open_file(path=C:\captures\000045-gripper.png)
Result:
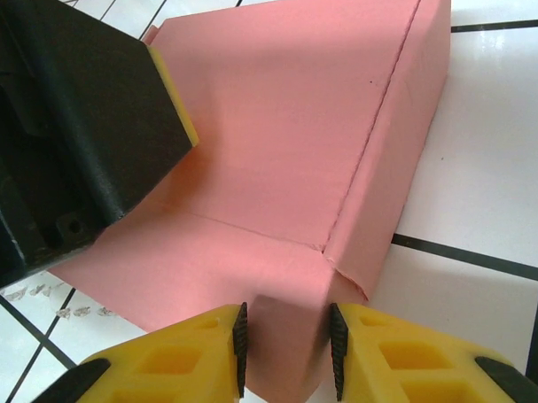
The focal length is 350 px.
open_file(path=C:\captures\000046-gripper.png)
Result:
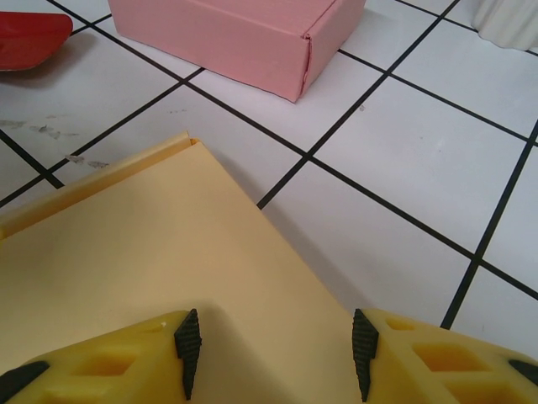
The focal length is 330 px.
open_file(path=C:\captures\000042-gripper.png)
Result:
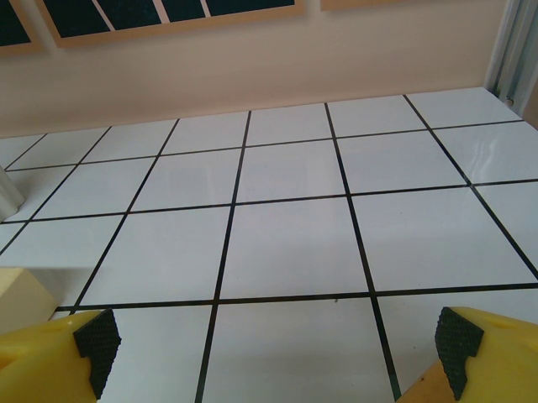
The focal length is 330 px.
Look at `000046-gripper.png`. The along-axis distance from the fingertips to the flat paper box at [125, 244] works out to 1.0 in.
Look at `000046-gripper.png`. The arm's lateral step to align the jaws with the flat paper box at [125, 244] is 2.0 in left.
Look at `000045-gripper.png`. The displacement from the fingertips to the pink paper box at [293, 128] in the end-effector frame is 0.0 in right, 1.6 in up and 1.7 in forward.
